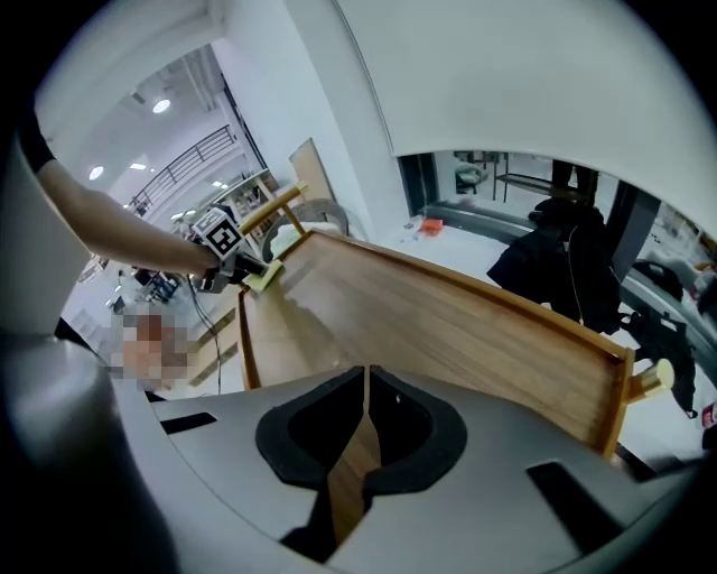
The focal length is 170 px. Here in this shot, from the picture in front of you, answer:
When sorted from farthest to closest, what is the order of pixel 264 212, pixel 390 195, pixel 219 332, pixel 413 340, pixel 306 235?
pixel 219 332 > pixel 390 195 > pixel 306 235 > pixel 264 212 > pixel 413 340

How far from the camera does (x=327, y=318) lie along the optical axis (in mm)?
234

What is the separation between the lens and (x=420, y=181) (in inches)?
31.59

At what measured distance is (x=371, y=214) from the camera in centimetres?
77.0

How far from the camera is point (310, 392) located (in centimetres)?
7.0

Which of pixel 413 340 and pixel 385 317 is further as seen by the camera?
pixel 385 317

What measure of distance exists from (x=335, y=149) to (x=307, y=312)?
0.738m

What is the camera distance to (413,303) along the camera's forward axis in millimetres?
196

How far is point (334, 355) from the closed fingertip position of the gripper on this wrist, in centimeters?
9.4

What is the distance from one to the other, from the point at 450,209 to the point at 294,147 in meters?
1.125

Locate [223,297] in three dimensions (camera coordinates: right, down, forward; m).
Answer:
(-1.607, 0.146, 1.569)

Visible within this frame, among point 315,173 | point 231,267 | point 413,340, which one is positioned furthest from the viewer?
point 315,173

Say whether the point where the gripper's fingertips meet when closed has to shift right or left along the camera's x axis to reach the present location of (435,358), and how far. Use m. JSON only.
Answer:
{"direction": "right", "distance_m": 0.072}

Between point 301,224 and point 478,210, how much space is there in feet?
3.238

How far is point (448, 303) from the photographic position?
6.96 inches

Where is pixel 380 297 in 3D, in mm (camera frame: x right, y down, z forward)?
(18, 17, 222)

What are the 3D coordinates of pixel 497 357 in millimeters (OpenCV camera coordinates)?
(117, 64, 121)

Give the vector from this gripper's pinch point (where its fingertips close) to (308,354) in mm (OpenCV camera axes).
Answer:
(-68, 38, 98)

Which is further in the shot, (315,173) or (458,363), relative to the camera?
(315,173)

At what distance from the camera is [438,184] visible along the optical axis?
874 mm

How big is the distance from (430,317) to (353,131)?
746 mm

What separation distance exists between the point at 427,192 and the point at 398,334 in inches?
37.38

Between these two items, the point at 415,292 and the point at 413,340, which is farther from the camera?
the point at 415,292

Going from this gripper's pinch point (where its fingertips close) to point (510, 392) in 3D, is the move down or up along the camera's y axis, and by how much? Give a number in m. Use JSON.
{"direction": "down", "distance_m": 0.035}

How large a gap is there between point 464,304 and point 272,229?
1061 millimetres

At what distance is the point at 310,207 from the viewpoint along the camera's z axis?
3.036 ft

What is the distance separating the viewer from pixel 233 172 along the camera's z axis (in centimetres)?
387.3
